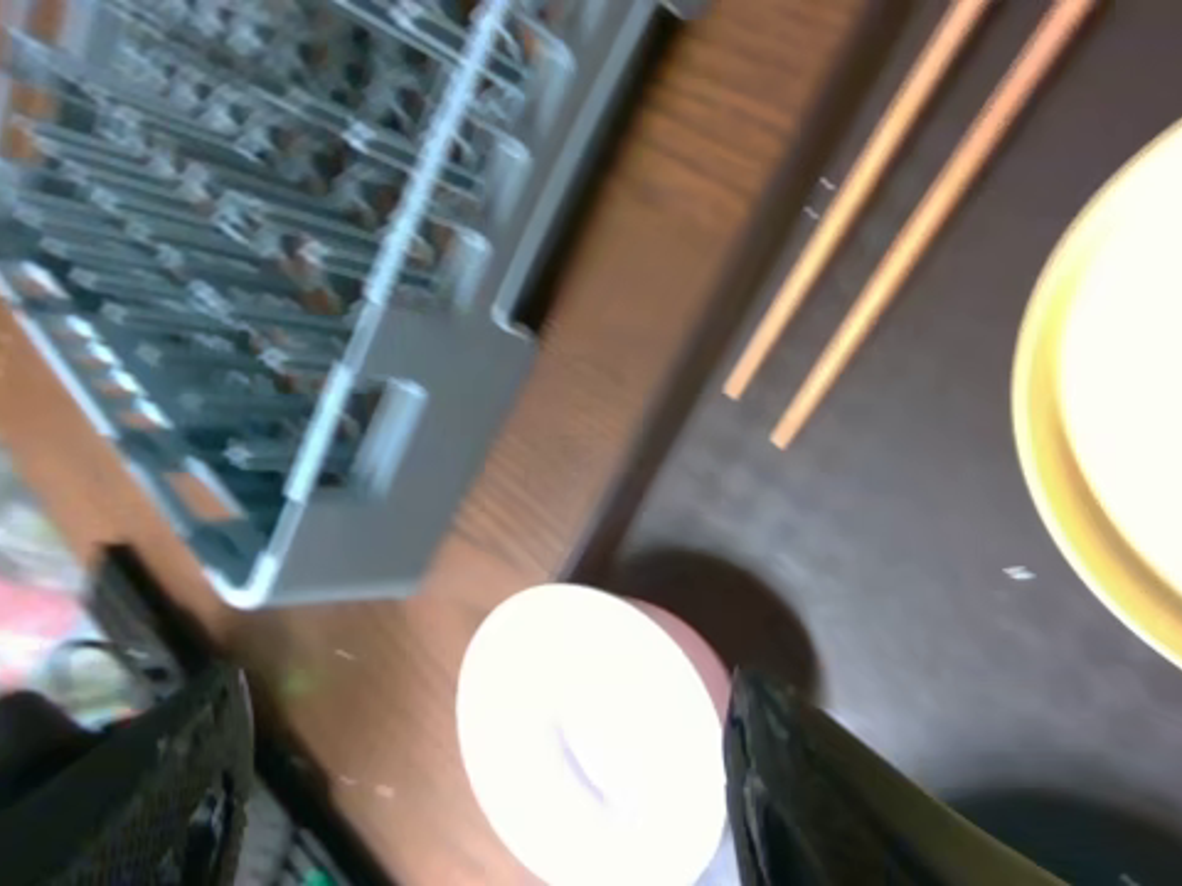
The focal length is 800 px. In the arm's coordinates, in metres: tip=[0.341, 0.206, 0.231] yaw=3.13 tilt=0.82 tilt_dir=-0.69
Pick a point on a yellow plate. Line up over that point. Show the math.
Yellow plate: pixel (1143, 360)
Where the gripper would land: (918, 566)
Offset right in the image ≈ 0.062 m
Offset up in the image ≈ 0.066 m
Image right, in the arm's axes = (cos(yaw), sin(yaw)) = (cos(3.13), sin(3.13)) = (-1.000, 0.012)
Image up, in the arm's axes = (-sin(yaw), cos(yaw)) = (-0.012, -1.000)
Move = offset right × image right + offset up × image up = 0.062 × (-1.000, 0.012) + 0.066 × (-0.012, -1.000) = (-0.063, -0.065) m
Goal = tip + move = (0.341, 0.206) + (-0.063, -0.065) = (0.278, 0.141) m
Length of the move = √((-0.063)² + (-0.065)²) = 0.091 m
Lined up to begin with (within 0.02 m)? 0.091 ≥ 0.02, so no
